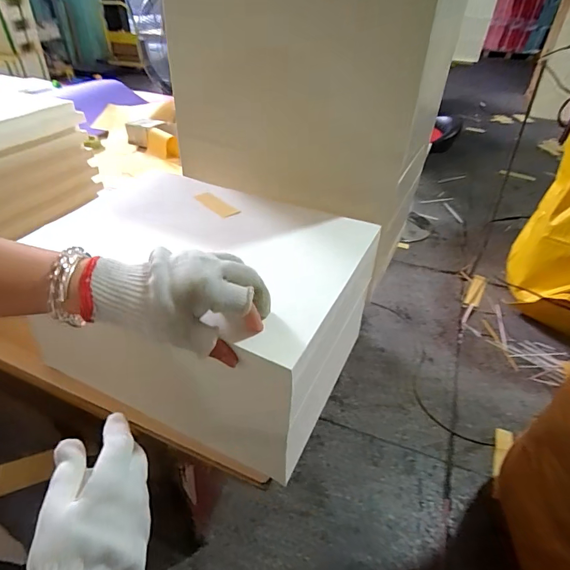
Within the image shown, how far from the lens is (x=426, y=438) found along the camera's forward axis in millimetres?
1417

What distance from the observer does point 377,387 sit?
5.175 ft

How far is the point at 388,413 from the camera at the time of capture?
149.0cm

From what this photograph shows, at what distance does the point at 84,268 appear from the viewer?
319 mm

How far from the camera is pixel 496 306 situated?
198.3 centimetres

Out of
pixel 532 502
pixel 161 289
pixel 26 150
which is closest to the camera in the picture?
pixel 161 289

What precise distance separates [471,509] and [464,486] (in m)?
0.067

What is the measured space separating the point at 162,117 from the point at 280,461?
1.241 m

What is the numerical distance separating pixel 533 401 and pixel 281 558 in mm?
1086

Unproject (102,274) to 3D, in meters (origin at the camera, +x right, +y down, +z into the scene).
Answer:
(-0.145, -0.008, 0.318)

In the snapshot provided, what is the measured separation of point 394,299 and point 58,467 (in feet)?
6.023

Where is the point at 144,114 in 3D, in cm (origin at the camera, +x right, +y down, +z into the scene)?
(-49.8, -60.4, 142.0)

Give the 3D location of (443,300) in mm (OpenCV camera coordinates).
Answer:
(802, 77, 2026)

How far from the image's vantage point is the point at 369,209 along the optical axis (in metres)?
0.615

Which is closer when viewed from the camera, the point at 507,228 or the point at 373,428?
the point at 373,428

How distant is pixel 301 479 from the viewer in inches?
50.56

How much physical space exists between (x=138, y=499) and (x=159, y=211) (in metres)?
0.355

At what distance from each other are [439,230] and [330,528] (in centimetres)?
194.3

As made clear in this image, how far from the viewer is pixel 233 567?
1105 mm

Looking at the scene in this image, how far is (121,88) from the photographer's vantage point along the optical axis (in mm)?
1486

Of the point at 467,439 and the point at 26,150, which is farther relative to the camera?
the point at 467,439

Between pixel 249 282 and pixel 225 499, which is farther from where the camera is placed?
pixel 225 499

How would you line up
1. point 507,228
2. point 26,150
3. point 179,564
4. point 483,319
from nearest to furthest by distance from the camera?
point 26,150, point 179,564, point 483,319, point 507,228
